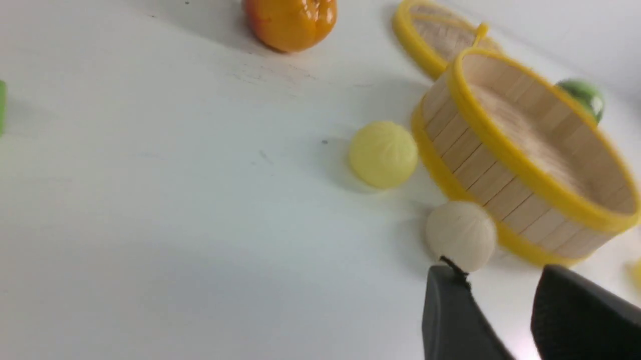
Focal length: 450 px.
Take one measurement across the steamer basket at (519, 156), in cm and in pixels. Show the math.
Actual size ≈ 20.1 cm
Opposite edges: (436, 81), (611, 238)
Size in pixels = √((611 - 436)² + (238 - 81)²) = 235 px
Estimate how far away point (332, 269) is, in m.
0.272
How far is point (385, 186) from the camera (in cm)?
34.3
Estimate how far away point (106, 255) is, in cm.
21.1
